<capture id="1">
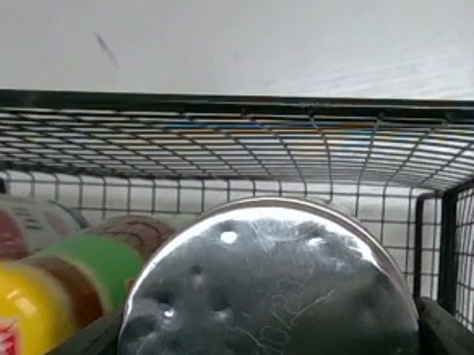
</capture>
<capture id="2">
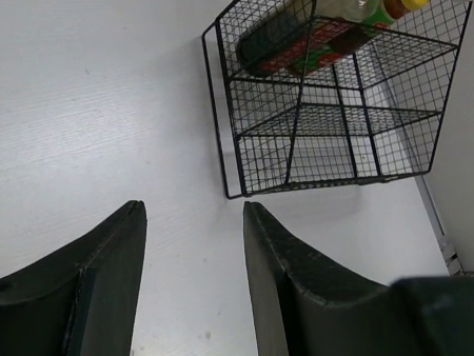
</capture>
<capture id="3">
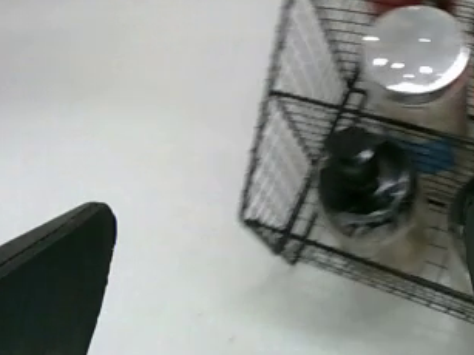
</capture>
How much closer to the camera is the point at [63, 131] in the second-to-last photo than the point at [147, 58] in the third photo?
21.6 centimetres.

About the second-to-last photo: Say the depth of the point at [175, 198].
Roughly 47.9 centimetres.

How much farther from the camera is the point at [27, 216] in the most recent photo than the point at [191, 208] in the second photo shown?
11.5 centimetres.

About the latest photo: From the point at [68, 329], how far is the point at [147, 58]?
Roughly 53.4 centimetres.

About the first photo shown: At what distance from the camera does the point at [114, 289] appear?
Roughly 17.8 centimetres.

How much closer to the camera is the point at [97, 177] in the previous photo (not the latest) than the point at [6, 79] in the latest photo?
26.4 centimetres.

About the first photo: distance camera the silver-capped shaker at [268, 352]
Roughly 11.5 centimetres.

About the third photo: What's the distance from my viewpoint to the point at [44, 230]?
Roughly 12.6 centimetres.

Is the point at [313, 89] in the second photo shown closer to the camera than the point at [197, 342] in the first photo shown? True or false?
False.

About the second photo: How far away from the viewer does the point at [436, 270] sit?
Roughly 72.6 centimetres.

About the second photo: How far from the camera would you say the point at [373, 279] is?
Roughly 63.6 centimetres.

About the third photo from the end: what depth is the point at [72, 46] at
Roughly 38.9 centimetres.

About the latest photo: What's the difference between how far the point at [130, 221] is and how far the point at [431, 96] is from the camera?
Roughly 25.2 centimetres.

